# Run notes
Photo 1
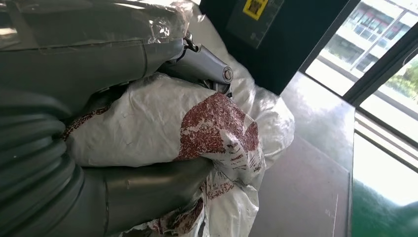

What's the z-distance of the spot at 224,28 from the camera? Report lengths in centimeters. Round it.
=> Estimated at 31 cm.
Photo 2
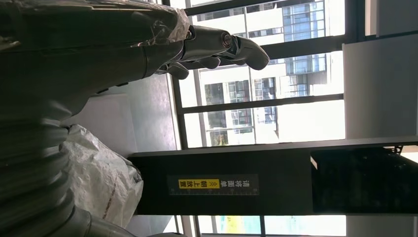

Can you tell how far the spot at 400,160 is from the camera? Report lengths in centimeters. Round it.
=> 38 cm, roughly.
